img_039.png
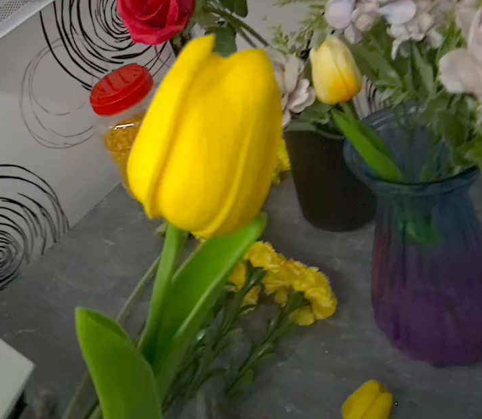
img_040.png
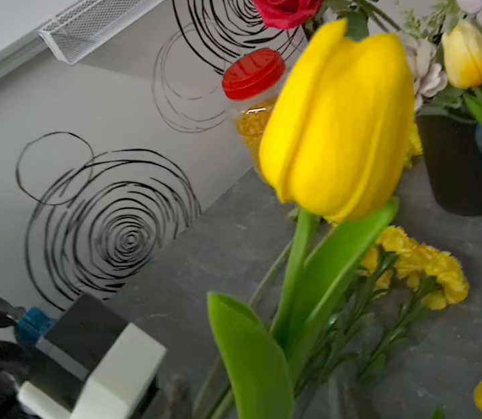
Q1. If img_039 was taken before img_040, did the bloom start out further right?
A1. No.

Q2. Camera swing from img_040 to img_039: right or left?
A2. Right.

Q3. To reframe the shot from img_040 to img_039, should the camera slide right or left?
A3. Right.

